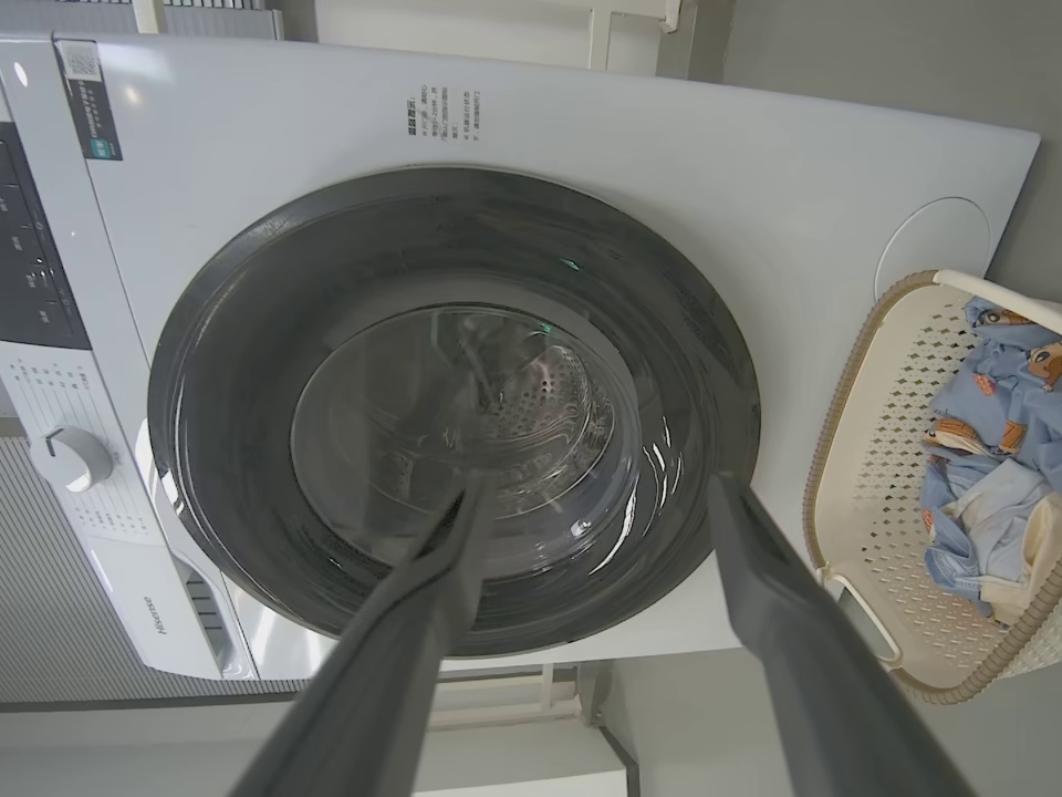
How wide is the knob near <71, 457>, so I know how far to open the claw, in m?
0.049 m

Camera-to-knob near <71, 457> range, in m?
0.401 m

